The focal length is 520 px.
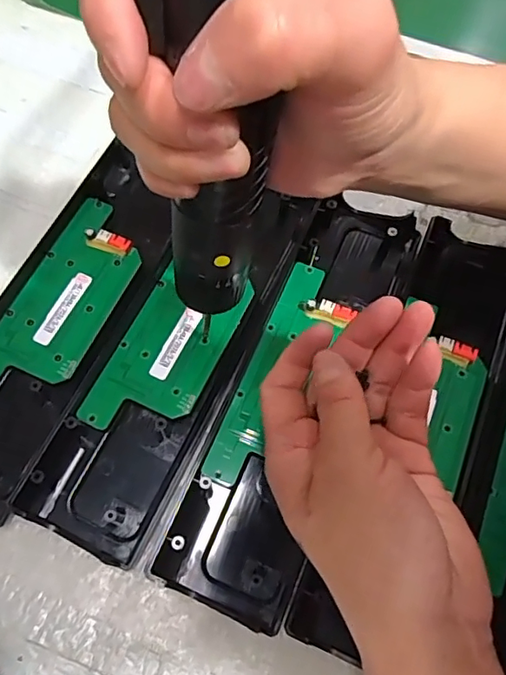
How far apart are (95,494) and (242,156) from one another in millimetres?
192

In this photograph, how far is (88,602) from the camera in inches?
9.76

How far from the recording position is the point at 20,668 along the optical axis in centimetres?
23.5

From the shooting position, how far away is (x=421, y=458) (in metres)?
0.216

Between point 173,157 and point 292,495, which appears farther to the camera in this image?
point 292,495

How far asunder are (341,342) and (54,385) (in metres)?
0.161

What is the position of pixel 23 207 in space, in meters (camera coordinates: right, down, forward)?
(-0.152, -0.085, 0.340)

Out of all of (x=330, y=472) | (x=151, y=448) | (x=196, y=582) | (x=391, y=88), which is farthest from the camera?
(x=151, y=448)

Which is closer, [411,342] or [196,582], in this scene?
[411,342]

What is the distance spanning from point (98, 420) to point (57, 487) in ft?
0.131

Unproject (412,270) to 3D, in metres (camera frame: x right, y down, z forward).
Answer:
(0.102, -0.043, 0.344)

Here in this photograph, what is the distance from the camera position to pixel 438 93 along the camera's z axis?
0.607ft

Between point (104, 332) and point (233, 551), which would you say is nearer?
point (233, 551)

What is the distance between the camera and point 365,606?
17.1 cm

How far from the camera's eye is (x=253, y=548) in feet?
0.853

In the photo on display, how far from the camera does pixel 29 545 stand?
25.7cm

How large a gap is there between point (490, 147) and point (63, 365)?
230mm

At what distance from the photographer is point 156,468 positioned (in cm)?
27.5

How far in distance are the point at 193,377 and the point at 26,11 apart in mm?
342

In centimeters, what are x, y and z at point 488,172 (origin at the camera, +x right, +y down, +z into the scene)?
(9.8, -6.9, 22.6)

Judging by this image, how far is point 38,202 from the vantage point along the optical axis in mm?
342

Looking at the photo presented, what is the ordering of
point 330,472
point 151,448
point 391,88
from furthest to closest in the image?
point 151,448
point 330,472
point 391,88
